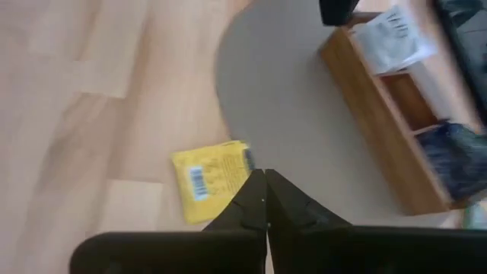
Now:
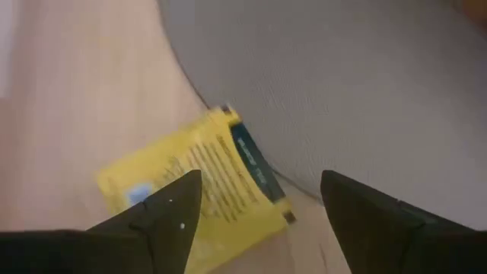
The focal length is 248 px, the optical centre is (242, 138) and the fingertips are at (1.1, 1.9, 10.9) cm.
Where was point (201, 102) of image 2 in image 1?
[229, 135]
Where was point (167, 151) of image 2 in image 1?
[212, 154]
